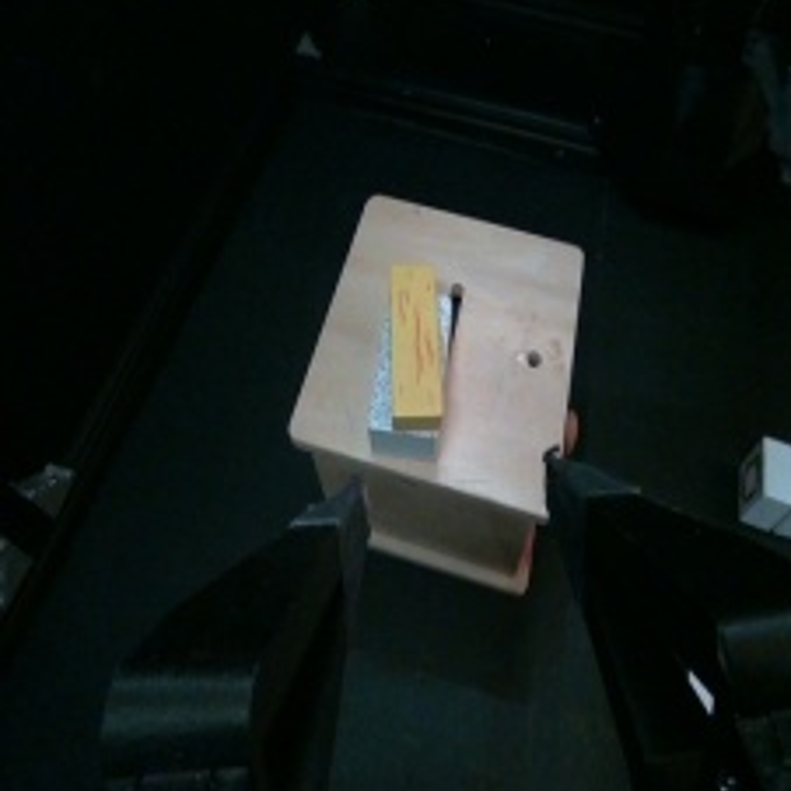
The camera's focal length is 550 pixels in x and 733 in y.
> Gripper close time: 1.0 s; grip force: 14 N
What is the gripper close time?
The gripper close time is 1.0 s.
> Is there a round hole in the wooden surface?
Yes, there is.
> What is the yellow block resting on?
It is resting on a speckled, light grey block.
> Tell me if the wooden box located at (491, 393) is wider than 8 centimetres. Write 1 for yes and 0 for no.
1
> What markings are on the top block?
Reddish streaks
